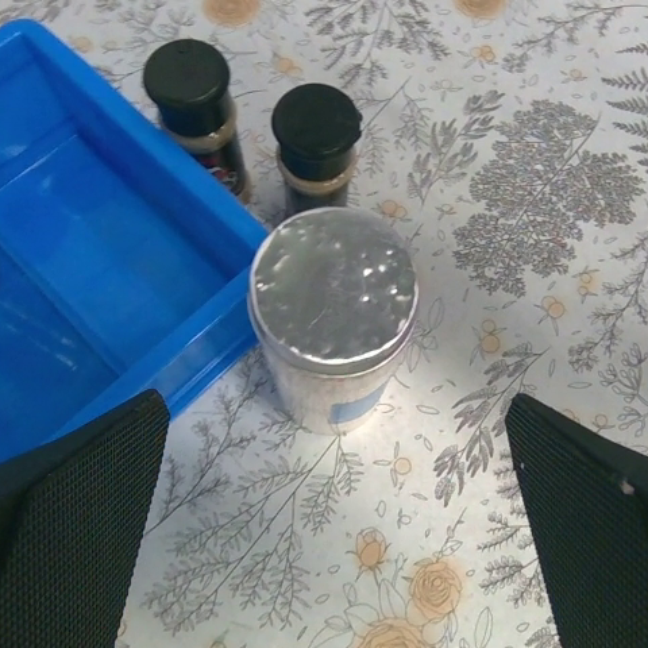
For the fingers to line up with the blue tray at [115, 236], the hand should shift 14.0 cm to the left.
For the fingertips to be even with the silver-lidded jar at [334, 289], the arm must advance 5.1 cm.
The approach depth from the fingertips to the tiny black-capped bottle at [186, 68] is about 18.6 cm.
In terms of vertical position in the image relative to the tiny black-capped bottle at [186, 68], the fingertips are further down.
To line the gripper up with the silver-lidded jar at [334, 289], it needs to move 0.2 cm to the left.
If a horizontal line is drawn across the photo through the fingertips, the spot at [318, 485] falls below it.
